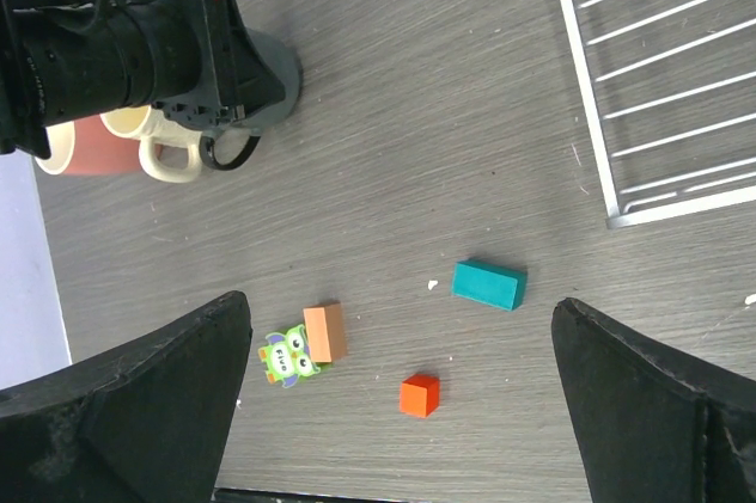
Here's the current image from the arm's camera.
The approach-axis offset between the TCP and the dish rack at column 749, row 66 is 20.2 centimetres.
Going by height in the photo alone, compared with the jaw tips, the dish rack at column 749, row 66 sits higher.
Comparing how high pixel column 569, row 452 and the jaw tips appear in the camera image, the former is lower.
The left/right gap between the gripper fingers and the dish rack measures 21.1 centimetres to the right.
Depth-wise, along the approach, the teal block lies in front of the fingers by 14.0 centimetres.
